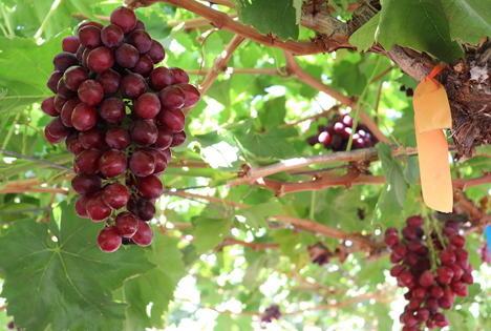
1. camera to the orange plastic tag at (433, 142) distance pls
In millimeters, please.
638mm
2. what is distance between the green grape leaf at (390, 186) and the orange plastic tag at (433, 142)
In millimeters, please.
148mm
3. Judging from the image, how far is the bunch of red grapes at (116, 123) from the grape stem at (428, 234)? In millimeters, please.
564mm
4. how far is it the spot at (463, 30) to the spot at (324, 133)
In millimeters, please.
500mm
